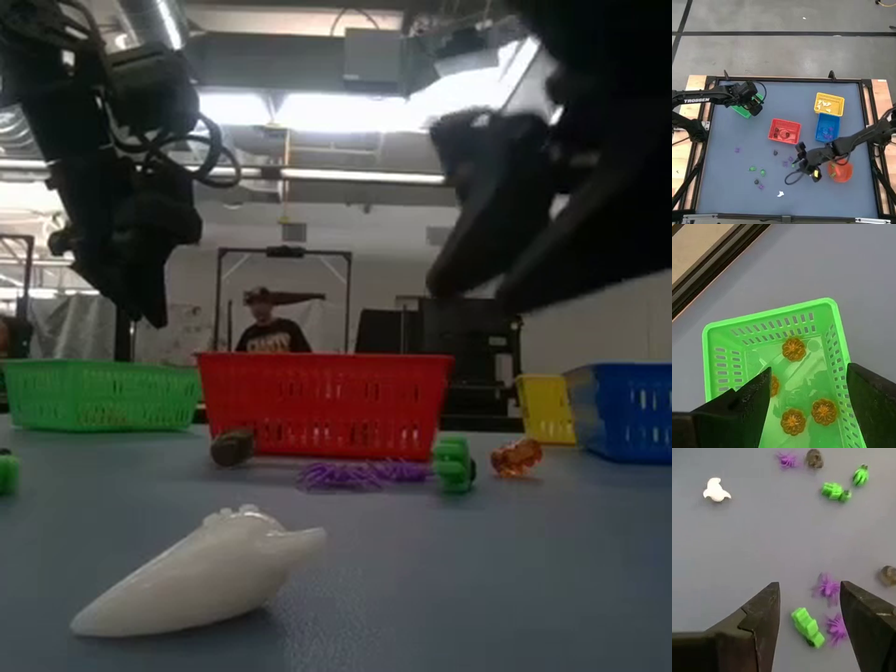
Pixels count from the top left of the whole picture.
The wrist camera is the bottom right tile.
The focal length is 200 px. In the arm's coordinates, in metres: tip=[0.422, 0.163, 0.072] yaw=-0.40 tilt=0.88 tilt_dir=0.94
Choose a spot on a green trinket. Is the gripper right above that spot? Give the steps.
Green trinket: at (808, 625)
Spot straight below the gripper: (779, 619)
Gap right in the image ~ 0.019 m
Gap up in the image ~ -0.007 m
Image right, in the arm's axes = (cos(yaw), sin(yaw)) = (cos(-0.40), sin(-0.40)) = (0.921, -0.389)
Image up, in the arm's axes = (-sin(yaw), cos(yaw)) = (0.389, 0.921)
Move = gap right * image right + gap up * image up = 0.019 * (0.921, -0.389) + (-0.007) * (0.389, 0.921) = (0.015, -0.014) m
Goal = tip + move = (0.422, 0.163) + (0.015, -0.014) = (0.437, 0.149) m
Distance to move = sqrt(0.015**2 + (-0.014)**2) = 0.021 m
Lined up (within 0.02 m)? 0.021 >= 0.02, so no
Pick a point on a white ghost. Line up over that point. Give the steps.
White ghost: at (716, 490)
Spot straight below the gripper: (779, 619)
Gap right in the image ~ -0.069 m
Gap up in the image ~ 0.113 m
Image right, in the arm's axes = (cos(yaw), sin(yaw)) = (cos(-0.40), sin(-0.40)) = (0.921, -0.389)
Image up, in the arm's axes = (-sin(yaw), cos(yaw)) = (0.389, 0.921)
Move = gap right * image right + gap up * image up = -0.069 * (0.921, -0.389) + 0.113 * (0.389, 0.921) = (-0.020, 0.131) m
Goal = tip + move = (0.422, 0.163) + (-0.020, 0.131) = (0.402, 0.294) m
Distance to move = sqrt((-0.020)**2 + 0.131**2) = 0.133 m
Lined up before the move (within 0.02 m)? 0.133 >= 0.02, so no
